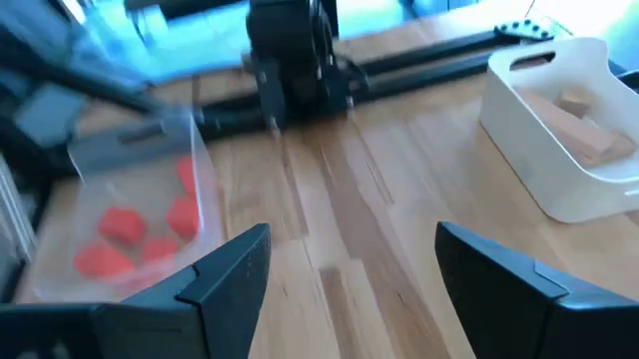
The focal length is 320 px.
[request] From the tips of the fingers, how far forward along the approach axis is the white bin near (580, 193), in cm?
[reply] Approximately 16.6 cm.
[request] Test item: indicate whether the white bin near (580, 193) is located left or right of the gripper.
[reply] The answer is right.
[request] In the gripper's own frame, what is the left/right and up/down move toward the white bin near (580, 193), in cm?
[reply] Move 21.5 cm right and 5.6 cm down.
